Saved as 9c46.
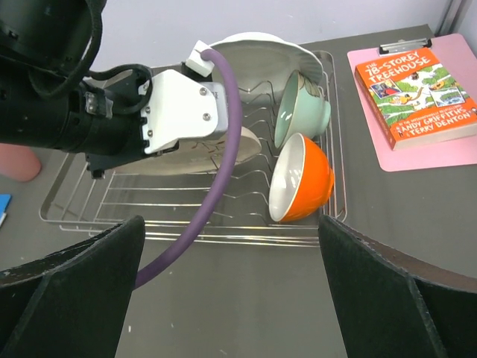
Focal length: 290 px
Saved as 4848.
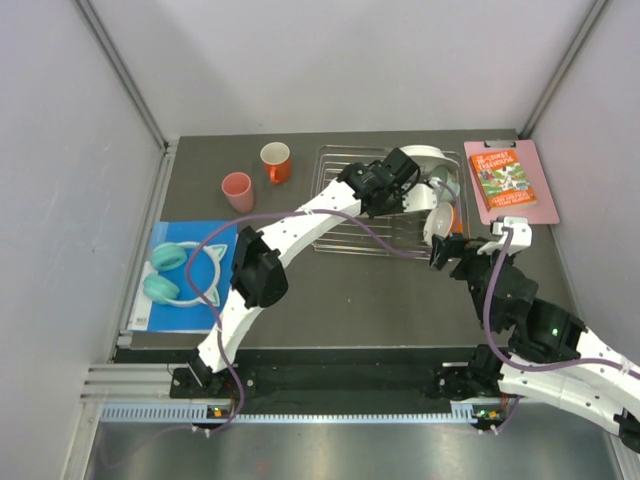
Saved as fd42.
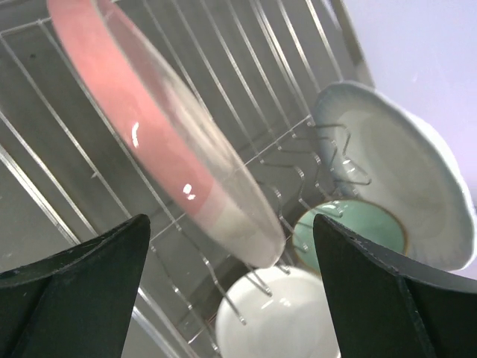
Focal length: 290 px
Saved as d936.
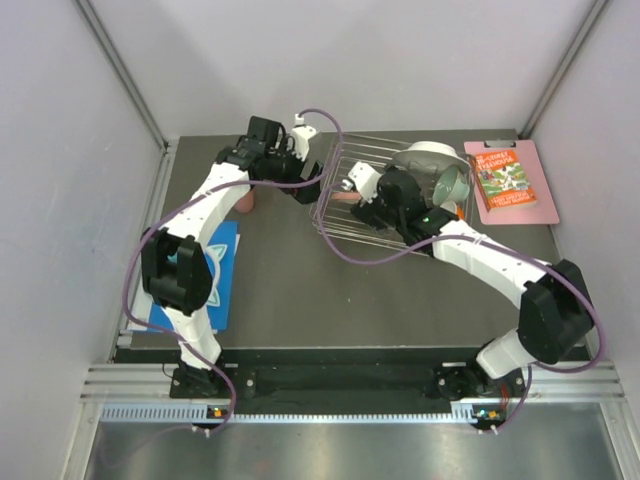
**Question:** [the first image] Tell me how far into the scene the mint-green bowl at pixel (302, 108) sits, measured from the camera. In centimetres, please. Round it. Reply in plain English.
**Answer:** The mint-green bowl at pixel (302, 108) is at a depth of 39 cm.

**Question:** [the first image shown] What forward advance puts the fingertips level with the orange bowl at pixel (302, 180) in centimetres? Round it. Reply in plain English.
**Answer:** Counting only the direction the gripper points, the orange bowl at pixel (302, 180) is ahead of the jaw tips by 13 cm.

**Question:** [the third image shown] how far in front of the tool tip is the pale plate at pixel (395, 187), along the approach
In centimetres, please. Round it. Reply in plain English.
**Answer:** The approach-axis offset between the TCP and the pale plate at pixel (395, 187) is 11 cm.

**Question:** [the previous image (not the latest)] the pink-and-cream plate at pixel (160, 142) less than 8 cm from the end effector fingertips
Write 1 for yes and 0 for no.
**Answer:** 1

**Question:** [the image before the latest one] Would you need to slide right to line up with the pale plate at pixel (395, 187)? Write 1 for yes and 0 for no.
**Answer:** 1

